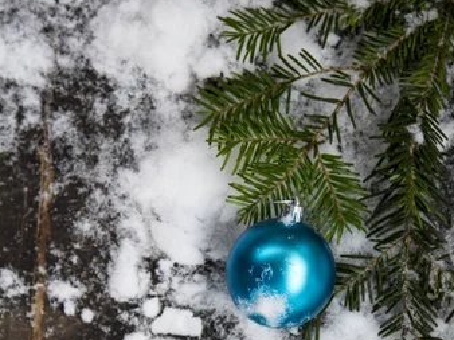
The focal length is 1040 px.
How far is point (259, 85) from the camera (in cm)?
62.4
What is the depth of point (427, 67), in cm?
60.8
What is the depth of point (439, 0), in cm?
62.8
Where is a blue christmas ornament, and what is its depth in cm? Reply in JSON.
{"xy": [281, 270], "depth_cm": 56.3}
